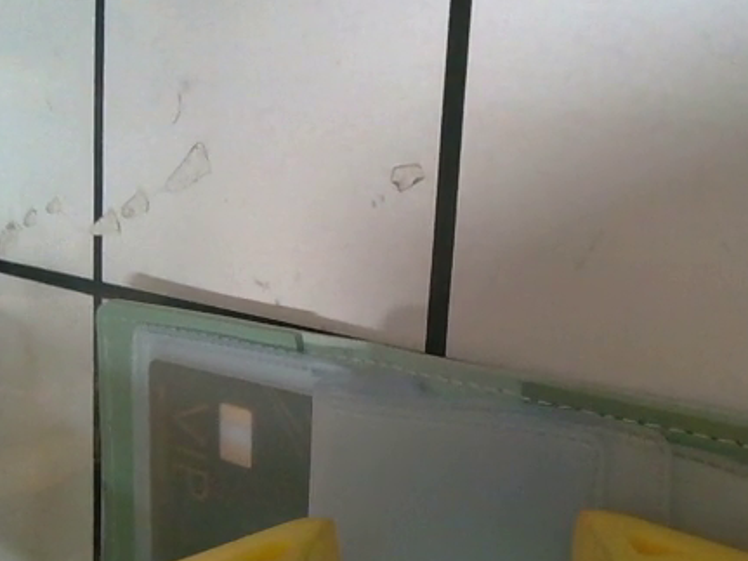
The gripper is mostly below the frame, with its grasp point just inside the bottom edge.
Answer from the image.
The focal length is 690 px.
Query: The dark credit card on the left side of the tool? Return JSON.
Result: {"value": true}
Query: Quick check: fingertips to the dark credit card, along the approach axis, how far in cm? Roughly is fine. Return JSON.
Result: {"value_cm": 3}
